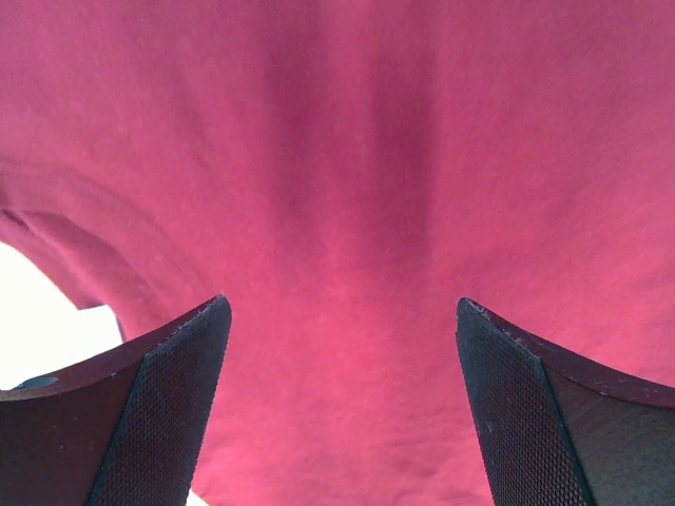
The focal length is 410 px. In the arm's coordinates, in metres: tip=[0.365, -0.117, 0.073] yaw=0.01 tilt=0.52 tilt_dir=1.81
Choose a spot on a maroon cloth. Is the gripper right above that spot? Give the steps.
Maroon cloth: pixel (348, 190)
Where the gripper would land: (358, 255)
Error right in the picture ≈ -0.005 m
Error up in the picture ≈ 0.033 m
Picture right, in the arm's axes = (cos(yaw), sin(yaw)) = (cos(0.01), sin(0.01)) = (1.000, 0.010)
Picture up, in the arm's axes = (-sin(yaw), cos(yaw)) = (-0.010, 1.000)
Move = error right · picture right + error up · picture up = -0.005 · (1.000, 0.010) + 0.033 · (-0.010, 1.000) = (-0.005, 0.033) m
New position = tip + move = (0.365, -0.117) + (-0.005, 0.033) = (0.360, -0.084) m
Length of the move = √((-0.005)² + 0.033²) = 0.033 m
Lined up (within 0.02 m)? 0.033 ≥ 0.02, so no
